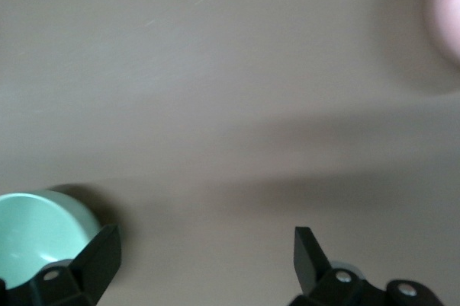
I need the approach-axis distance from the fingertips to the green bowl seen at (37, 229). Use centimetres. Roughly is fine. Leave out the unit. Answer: 16
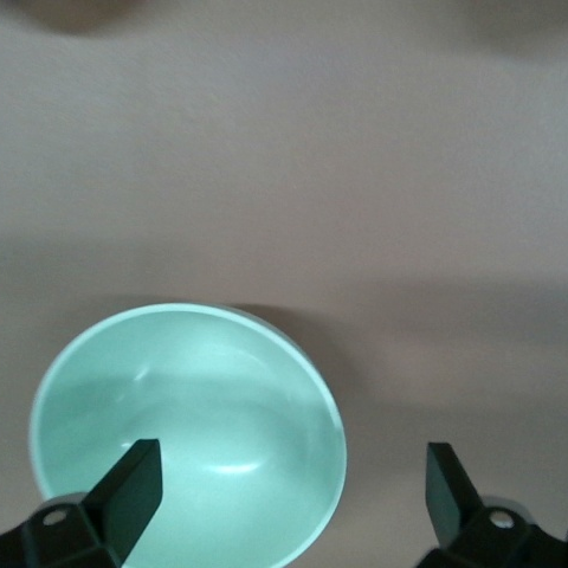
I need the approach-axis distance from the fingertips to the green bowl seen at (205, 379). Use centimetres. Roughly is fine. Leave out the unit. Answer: 8
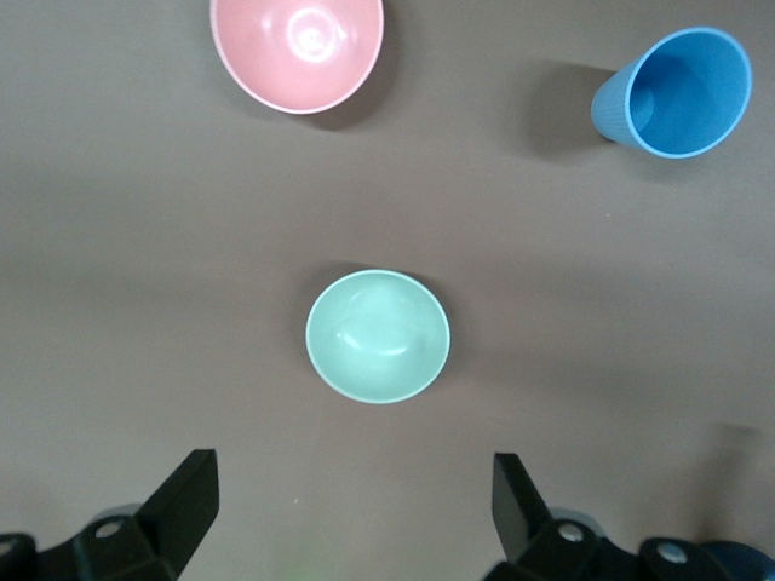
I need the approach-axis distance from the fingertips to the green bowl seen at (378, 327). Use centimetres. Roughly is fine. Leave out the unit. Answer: 32
